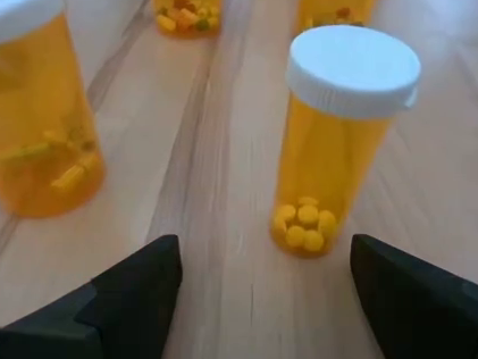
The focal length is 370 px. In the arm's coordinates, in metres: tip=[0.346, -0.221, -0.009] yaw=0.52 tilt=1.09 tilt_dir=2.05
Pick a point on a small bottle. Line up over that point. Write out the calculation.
Small bottle: pixel (352, 72)
Where the gripper would land: (267, 252)
Offset right in the image ~ 0.009 m
Offset up in the image ~ 0.003 m
Image right, in the arm's axes = (cos(yaw), sin(yaw)) = (cos(0.52), sin(0.52)) = (0.868, 0.497)
Image up, in the arm's axes = (-sin(yaw), cos(yaw)) = (-0.497, 0.868)
Move = offset right * image right + offset up * image up = 0.009 * (0.868, 0.497) + 0.003 * (-0.497, 0.868) = (0.006, 0.007) m
Target = tip + move = (0.346, -0.221) + (0.006, 0.007) = (0.352, -0.214) m
Distance to move = sqrt(0.006**2 + 0.007**2) = 0.009 m
Lined up before moving (within 0.02 m)? 0.009 < 0.02, so yes
